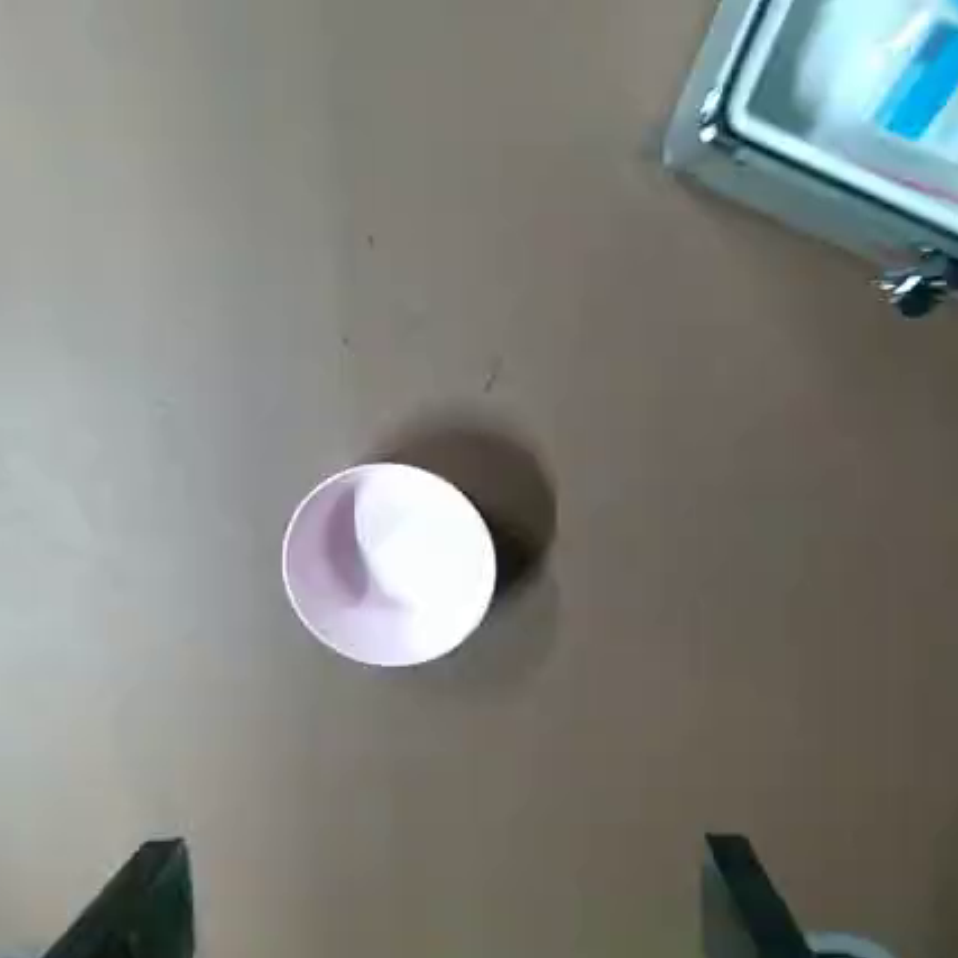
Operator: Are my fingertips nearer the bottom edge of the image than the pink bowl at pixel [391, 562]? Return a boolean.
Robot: true
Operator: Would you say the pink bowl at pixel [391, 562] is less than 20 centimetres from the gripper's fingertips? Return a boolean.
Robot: false
